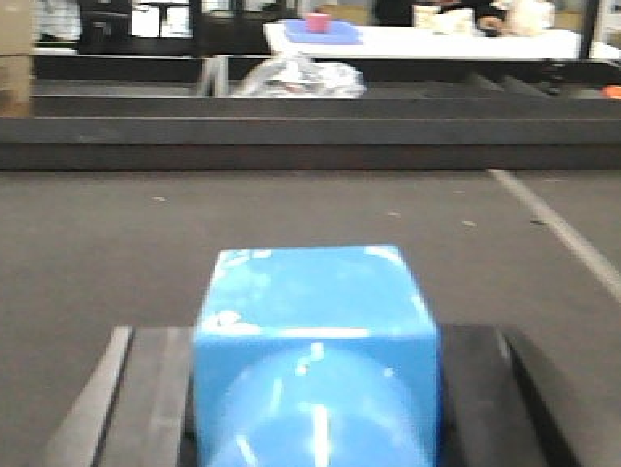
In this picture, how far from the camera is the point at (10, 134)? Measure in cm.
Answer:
107.0
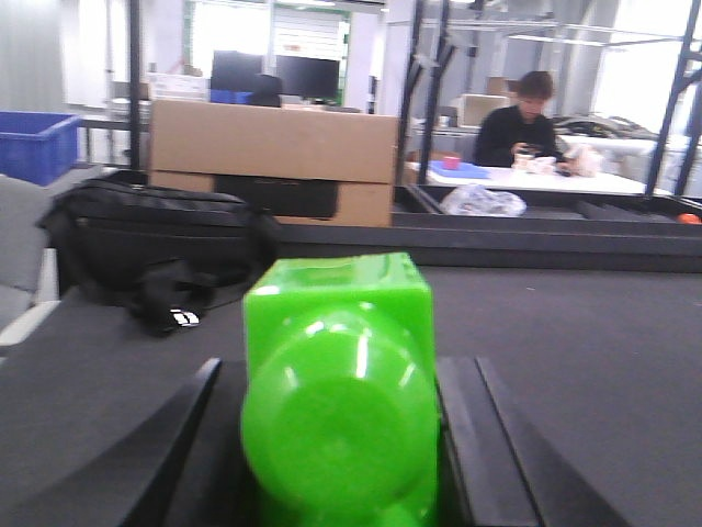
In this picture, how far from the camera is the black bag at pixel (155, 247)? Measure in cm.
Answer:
82.0
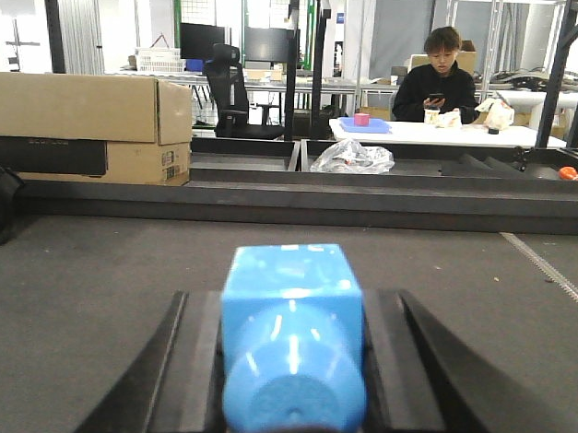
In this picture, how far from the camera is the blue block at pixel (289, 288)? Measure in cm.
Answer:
9.6
